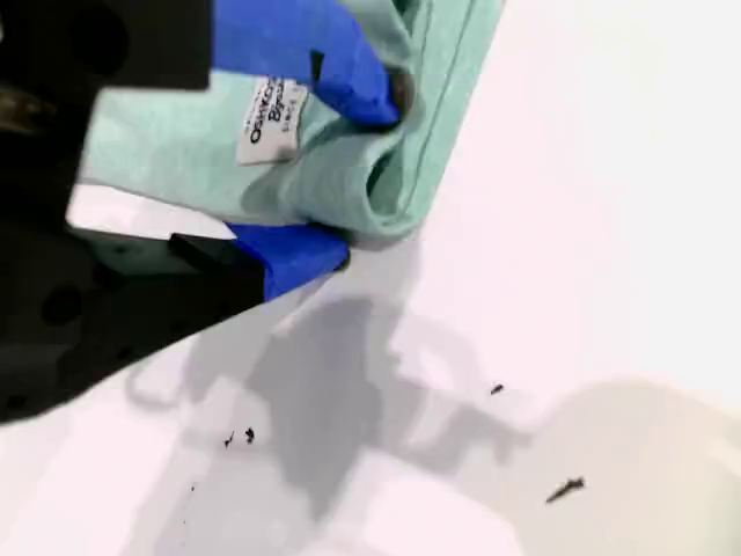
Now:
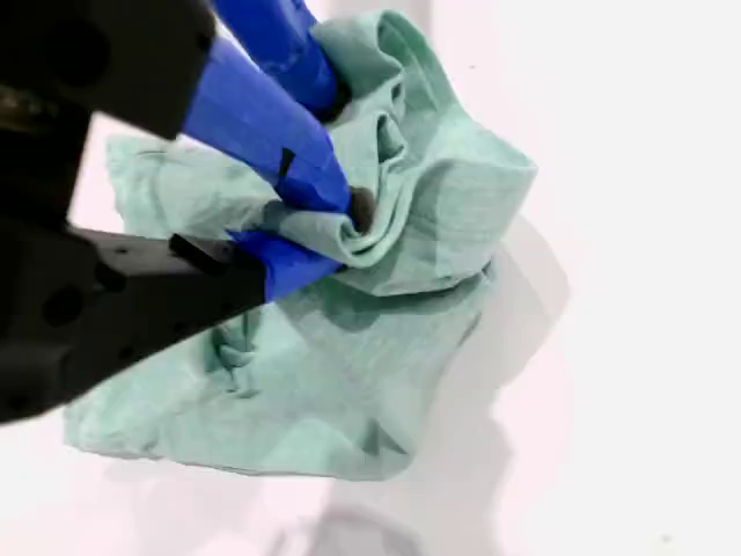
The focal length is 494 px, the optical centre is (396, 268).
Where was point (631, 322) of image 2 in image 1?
[529, 205]
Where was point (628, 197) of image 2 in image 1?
[588, 27]
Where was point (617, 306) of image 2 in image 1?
[521, 182]
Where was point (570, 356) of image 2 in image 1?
[446, 236]
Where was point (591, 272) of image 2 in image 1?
[505, 132]
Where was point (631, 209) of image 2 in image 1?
[586, 46]
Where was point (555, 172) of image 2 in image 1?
out of view
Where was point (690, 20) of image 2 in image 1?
out of view
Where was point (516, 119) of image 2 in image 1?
out of view
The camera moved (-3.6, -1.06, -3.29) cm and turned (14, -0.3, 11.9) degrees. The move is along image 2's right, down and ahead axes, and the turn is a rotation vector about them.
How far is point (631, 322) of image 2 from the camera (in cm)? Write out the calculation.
Match in image 1: (529, 205)
Lens distortion: small
Without the rotation = (529, 205) rotated by (-14, 0.3, -11.9) degrees = (527, 299)
Shift in x = 527 - 631 = -104 px
Pixels from centre = 527 - 396 = 131 px
Depth = (focal length * move right - pixels from centre * move ahead) / shift = (494 * (-3.6) - 131 * (-3.29)) / (-104) = (-1778.4 - (-430.99)) / (-104) = -1347.41 / (-104) = 13.0 cm
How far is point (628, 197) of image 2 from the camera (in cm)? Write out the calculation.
Match in image 1: (588, 27)
Lens distortion: too large to triangulate
Depth by eye ≈ 14.0 cm
